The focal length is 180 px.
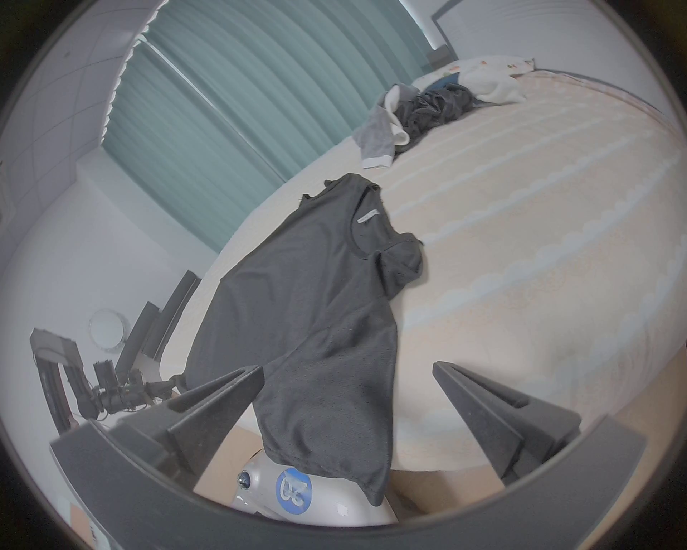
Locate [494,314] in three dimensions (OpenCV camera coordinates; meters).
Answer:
(0.103, 0.027, 0.103)

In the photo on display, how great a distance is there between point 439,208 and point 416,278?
4.07 inches

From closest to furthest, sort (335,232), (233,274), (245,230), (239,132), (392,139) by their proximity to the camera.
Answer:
(335,232)
(392,139)
(233,274)
(245,230)
(239,132)

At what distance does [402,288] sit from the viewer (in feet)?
0.536

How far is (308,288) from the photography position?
25.0cm

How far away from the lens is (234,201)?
1.829 meters

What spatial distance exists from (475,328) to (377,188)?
276 mm

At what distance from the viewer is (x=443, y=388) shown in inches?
3.10

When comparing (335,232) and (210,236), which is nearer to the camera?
(335,232)

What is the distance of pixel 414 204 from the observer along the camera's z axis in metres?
0.227

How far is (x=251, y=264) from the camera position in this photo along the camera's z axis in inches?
18.70

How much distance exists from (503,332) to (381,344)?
0.088 m

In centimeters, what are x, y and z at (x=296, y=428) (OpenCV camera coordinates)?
(-4.1, 13.6, 13.3)

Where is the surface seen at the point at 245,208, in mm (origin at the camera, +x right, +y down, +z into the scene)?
(-1121, -756, 1908)

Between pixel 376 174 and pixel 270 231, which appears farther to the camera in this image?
pixel 270 231

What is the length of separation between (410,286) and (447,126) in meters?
0.433

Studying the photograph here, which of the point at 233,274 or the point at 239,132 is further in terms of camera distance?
the point at 239,132

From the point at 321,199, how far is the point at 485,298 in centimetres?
39.1

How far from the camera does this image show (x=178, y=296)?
1829 millimetres

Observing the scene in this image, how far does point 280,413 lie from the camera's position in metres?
0.152

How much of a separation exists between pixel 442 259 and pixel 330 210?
26.4 cm

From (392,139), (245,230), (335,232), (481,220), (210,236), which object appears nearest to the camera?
(481,220)

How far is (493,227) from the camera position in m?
0.137
